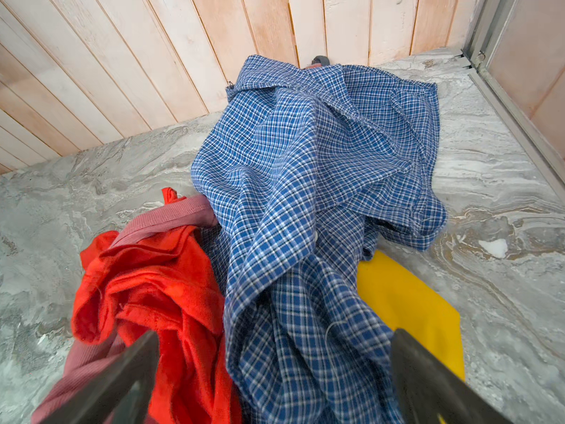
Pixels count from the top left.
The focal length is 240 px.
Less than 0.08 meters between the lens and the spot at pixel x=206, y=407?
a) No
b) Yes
a
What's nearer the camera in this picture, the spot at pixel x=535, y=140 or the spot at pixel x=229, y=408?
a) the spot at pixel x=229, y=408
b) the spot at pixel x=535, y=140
a
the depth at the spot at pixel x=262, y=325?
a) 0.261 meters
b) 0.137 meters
b
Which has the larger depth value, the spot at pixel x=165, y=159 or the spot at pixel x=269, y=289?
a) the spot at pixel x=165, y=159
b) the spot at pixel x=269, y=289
a
